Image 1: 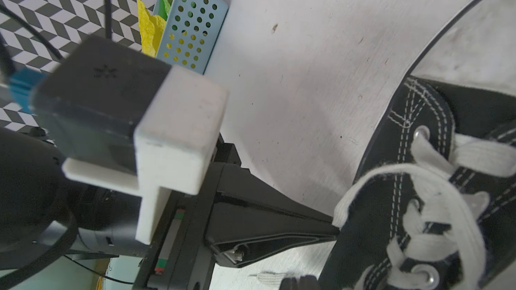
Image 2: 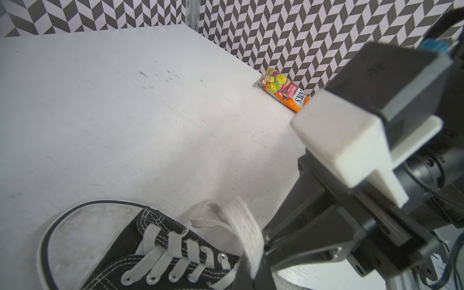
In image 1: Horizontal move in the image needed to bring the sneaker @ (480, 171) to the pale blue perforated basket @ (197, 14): left.
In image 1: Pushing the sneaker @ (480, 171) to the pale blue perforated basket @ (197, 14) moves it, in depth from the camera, farther
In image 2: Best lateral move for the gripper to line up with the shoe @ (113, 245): left.
